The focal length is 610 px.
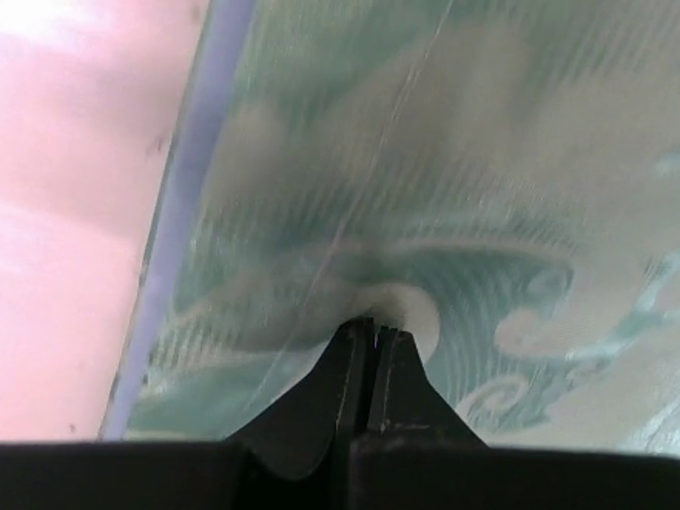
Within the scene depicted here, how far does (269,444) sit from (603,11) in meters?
0.088

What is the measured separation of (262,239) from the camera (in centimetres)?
12.6

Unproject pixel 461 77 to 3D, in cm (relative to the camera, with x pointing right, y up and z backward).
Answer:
(2.2, 3.1, -10.6)

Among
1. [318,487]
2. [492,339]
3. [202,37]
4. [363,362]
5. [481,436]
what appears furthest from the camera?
[481,436]

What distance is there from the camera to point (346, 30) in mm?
99

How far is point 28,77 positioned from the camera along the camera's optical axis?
0.103 metres

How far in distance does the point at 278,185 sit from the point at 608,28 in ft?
0.216

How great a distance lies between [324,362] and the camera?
119 mm

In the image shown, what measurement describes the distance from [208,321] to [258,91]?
0.189ft

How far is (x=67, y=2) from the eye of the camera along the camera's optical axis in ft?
0.311

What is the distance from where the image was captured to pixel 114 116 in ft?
0.354

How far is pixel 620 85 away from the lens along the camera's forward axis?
109 mm

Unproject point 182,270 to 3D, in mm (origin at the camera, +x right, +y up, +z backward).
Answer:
(-33, -3, -131)

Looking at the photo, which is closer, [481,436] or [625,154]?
[625,154]

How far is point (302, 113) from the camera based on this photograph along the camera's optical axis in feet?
0.356

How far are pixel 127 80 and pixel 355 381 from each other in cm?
6.4

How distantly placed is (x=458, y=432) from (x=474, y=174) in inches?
2.21

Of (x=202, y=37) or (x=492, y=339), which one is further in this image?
(x=492, y=339)

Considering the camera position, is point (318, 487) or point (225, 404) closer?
point (318, 487)

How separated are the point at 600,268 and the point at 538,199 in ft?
0.095

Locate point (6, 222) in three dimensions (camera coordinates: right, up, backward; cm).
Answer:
(-6.3, 0.6, -12.2)

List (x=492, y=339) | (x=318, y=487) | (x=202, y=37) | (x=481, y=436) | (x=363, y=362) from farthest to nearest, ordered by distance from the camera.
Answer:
(x=481, y=436) → (x=492, y=339) → (x=363, y=362) → (x=202, y=37) → (x=318, y=487)

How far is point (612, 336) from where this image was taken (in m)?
0.155
